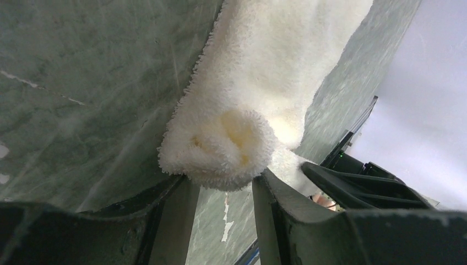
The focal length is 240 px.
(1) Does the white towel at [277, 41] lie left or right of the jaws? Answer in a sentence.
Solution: Compared with the jaws, the white towel is off to the right.
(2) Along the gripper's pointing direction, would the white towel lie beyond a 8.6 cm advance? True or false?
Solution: false
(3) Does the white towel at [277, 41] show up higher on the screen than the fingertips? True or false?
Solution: True.
